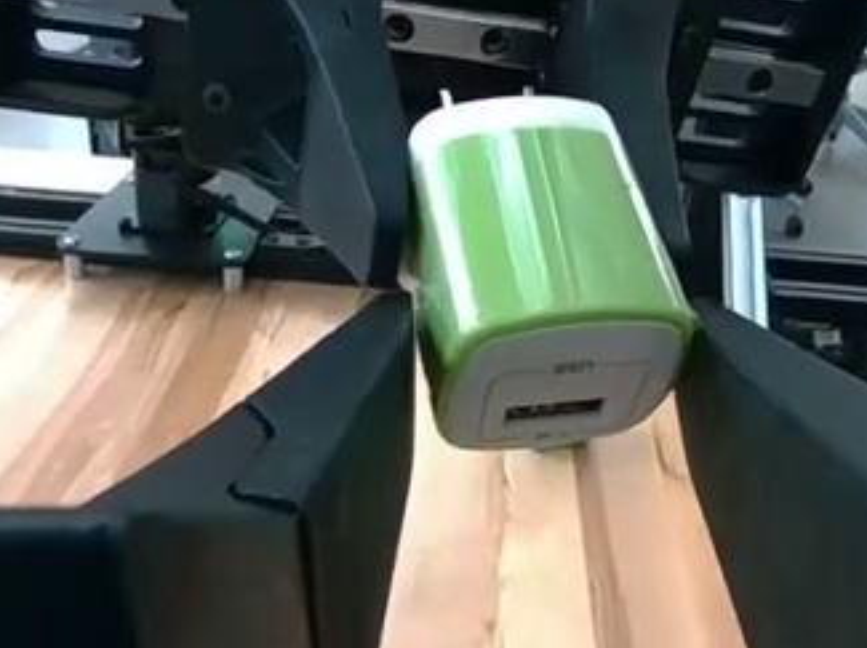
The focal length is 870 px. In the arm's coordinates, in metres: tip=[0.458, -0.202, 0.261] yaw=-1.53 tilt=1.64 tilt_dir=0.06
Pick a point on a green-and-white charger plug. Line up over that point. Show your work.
Green-and-white charger plug: pixel (556, 321)
Where the gripper would land: (543, 350)
Offset right in the image ≈ -0.003 m
Offset up in the image ≈ -0.017 m, ignoring height (the point only appears above the landing spot because of the viewpoint)
Image right, in the arm's axes = (cos(yaw), sin(yaw)) = (cos(-1.53), sin(-1.53)) = (0.041, -0.999)
Image up, in the arm's axes = (-sin(yaw), cos(yaw)) = (0.999, 0.041)
Move = offset right × image right + offset up × image up = -0.003 × (0.041, -0.999) + (-0.017) × (0.999, 0.041) = (-0.017, 0.002) m
Target = tip + move = (0.458, -0.202) + (-0.017, 0.002) = (0.441, -0.200) m
Length of the move = √((-0.017)² + 0.002²) = 0.017 m
Already lined up (within 0.02 m)? 0.017 < 0.02, so yes
